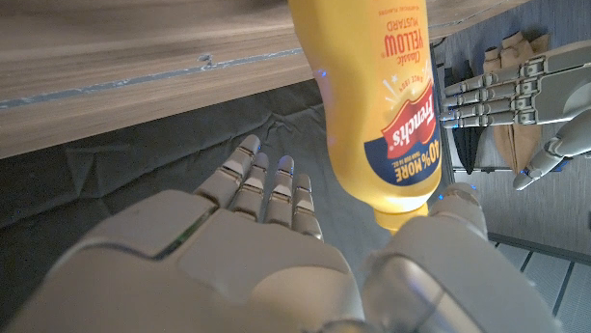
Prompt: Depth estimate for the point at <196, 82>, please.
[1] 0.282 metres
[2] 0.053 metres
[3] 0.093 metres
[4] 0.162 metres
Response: [1] 0.282 metres

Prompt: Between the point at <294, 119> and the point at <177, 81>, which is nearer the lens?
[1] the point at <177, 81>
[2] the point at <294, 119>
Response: [1] the point at <177, 81>

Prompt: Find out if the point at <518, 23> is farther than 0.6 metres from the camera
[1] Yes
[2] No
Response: [1] Yes

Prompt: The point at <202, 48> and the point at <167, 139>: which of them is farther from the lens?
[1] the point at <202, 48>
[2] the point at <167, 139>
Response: [2] the point at <167, 139>

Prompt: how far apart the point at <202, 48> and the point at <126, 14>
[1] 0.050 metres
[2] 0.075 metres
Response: [2] 0.075 metres

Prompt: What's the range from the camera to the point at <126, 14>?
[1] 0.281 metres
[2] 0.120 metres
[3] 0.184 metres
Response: [2] 0.120 metres

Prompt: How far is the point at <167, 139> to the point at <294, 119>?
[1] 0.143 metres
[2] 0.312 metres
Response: [2] 0.312 metres

